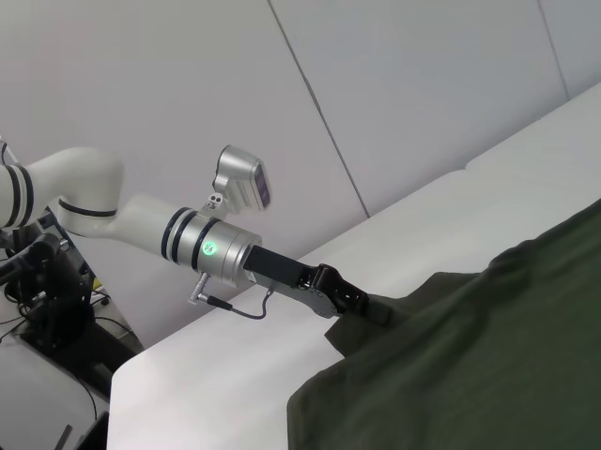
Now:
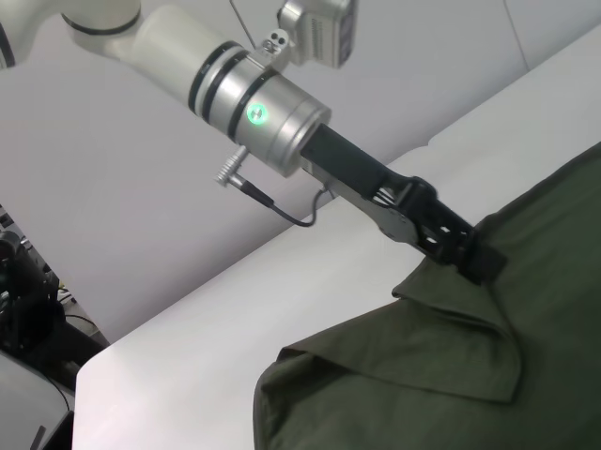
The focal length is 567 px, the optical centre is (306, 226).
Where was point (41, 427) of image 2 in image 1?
[68, 426]
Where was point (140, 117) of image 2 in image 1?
[186, 132]
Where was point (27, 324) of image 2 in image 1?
[61, 324]
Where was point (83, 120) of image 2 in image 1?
[133, 132]
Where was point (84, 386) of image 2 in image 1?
[119, 389]
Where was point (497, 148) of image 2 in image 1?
[535, 176]
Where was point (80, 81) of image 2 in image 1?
[132, 95]
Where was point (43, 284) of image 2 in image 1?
[79, 286]
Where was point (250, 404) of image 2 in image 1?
[282, 416]
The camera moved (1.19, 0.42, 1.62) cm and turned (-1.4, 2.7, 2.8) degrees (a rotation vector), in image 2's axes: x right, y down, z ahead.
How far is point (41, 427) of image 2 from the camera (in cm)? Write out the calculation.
In image 1: (68, 426)
Lens distortion: small
With the camera's turn undone = (68, 426) rotated by (1.4, -2.7, -2.8) degrees = (48, 427)
Disparity in x = 48 − 41 = 7 px, too small to triangulate
Depth by eye ≈ 160.5 cm
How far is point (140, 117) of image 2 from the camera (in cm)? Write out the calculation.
In image 1: (186, 132)
Lens distortion: small
With the camera's turn undone = (186, 132) rotated by (1.4, -2.7, -2.8) degrees = (152, 123)
Disparity in x = 152 − 140 = 12 px
Pixels from centre = 152 − 306 = -154 px
Depth = (focal length × move right − pixels from centre × move ahead) / disparity = (567 × 1.19 − (-154) × 1.62) / 12 = (674.73 − (-249.48)) / 12 = 924.21 / 12 = 77.0 cm
